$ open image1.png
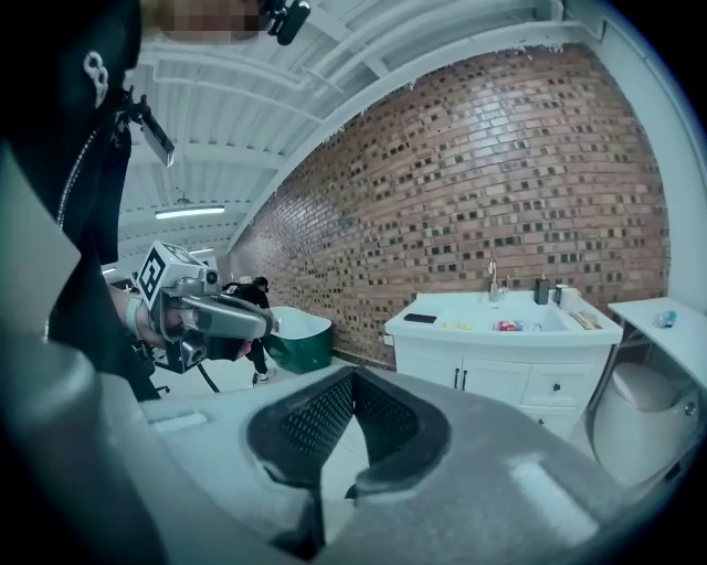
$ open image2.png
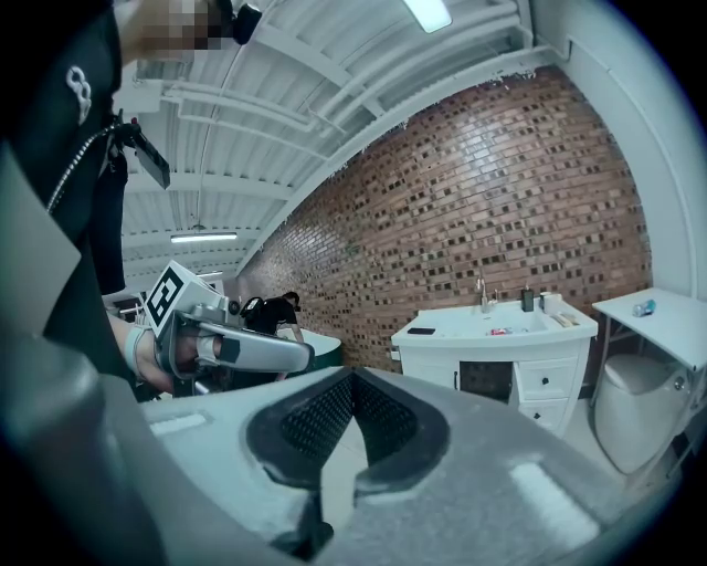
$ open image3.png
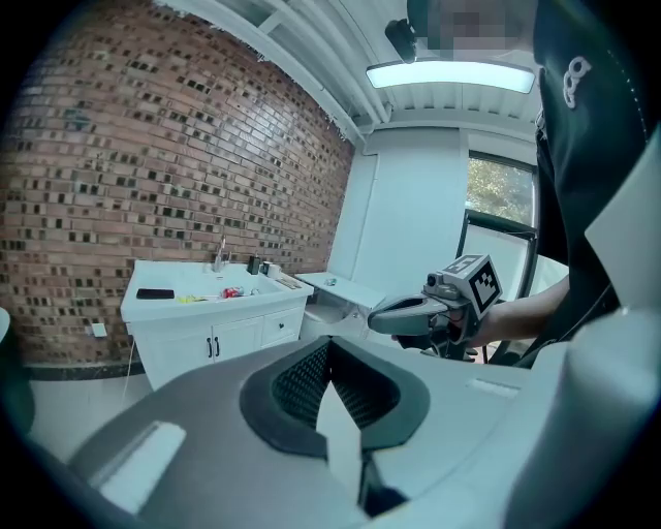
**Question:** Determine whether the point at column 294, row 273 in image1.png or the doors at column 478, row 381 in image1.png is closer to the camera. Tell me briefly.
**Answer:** the doors at column 478, row 381 in image1.png

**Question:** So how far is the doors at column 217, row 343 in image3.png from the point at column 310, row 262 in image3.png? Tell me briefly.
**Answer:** About 1.27m.

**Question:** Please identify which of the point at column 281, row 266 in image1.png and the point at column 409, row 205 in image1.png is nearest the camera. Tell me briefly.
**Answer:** It's the point at column 409, row 205 in image1.png.

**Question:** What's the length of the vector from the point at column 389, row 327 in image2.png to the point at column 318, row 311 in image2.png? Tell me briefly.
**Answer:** About 1.09m apart.

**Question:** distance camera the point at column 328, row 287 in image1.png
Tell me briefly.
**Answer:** Roughly 1.82m from the viewpoint.

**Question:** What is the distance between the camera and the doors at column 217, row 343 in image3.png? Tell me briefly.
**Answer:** The depth is 0.61m.

